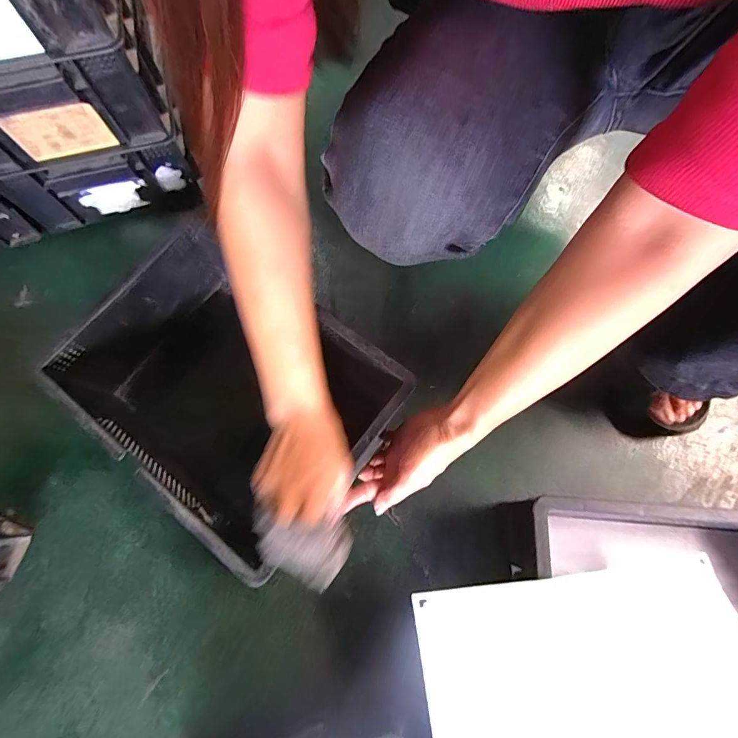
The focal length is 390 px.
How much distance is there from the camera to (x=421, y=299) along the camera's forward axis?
54.8 centimetres

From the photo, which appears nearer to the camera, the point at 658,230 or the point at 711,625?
the point at 658,230

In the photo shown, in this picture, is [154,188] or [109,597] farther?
[154,188]

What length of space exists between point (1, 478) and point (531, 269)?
75.6 cm

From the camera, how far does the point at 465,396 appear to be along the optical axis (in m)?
0.342

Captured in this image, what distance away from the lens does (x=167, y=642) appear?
1.396 ft

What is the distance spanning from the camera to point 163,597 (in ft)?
1.437

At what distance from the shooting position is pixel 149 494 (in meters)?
0.473

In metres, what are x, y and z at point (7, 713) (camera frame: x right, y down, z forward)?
(-0.396, 0.377, 0.410)

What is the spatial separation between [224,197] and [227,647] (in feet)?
1.521

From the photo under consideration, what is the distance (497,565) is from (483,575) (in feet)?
0.065

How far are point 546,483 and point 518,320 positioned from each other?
257 mm

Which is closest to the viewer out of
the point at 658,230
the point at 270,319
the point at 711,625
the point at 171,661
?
the point at 658,230

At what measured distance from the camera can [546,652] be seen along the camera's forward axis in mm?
387

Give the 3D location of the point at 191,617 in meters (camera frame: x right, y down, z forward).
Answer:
(-0.203, 0.284, 0.434)

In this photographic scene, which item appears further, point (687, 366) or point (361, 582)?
point (361, 582)

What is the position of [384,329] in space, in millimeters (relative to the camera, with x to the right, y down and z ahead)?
(21, -54, 535)

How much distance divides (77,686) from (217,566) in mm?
188

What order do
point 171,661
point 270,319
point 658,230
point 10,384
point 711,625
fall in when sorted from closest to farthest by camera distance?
1. point 658,230
2. point 270,319
3. point 711,625
4. point 171,661
5. point 10,384

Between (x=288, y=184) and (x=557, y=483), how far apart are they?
1.425 ft

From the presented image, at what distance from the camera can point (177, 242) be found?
0.450 metres

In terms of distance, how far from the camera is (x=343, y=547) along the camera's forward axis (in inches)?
12.83

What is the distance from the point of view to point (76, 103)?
16.42 inches
